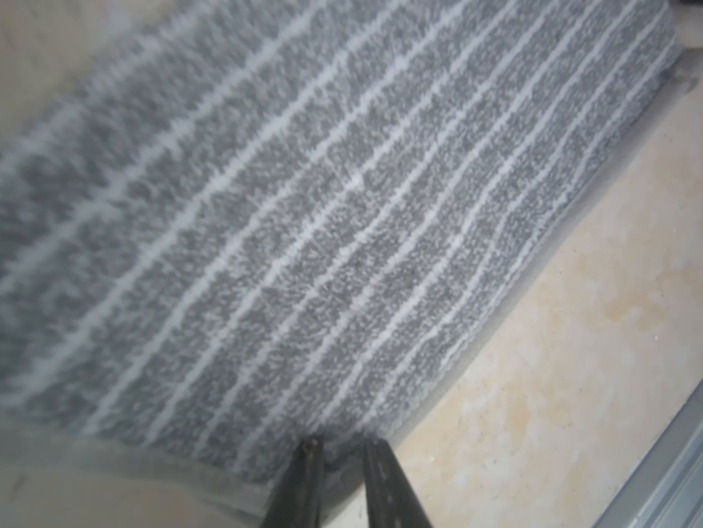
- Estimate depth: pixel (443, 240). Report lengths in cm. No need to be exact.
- Looks like 10 centimetres.
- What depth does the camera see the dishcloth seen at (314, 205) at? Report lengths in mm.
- 84 millimetres or so.
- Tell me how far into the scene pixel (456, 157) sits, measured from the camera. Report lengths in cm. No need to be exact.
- Looks like 10 centimetres.
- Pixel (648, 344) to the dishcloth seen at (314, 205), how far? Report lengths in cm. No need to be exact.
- It's about 19 centimetres.
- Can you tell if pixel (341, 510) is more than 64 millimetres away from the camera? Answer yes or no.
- yes
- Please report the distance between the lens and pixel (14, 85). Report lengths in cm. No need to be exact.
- Roughly 6 centimetres from the viewpoint.
